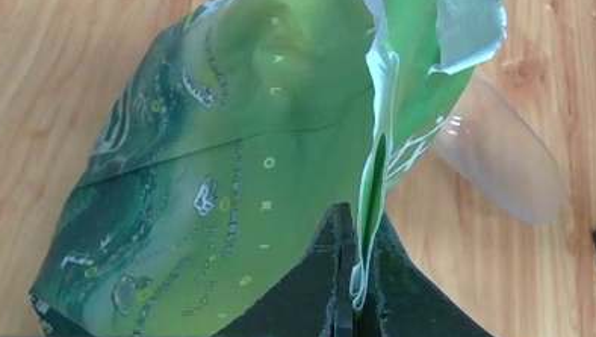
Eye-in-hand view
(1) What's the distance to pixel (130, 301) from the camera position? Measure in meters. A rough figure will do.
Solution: It's about 0.25 meters away.
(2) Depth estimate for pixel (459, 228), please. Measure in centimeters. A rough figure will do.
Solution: Maybe 45 centimeters.
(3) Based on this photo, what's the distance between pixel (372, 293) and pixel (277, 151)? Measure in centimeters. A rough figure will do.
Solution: About 14 centimeters.
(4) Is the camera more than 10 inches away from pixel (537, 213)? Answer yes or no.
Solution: Yes.
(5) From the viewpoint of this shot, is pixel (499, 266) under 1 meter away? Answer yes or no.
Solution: Yes.
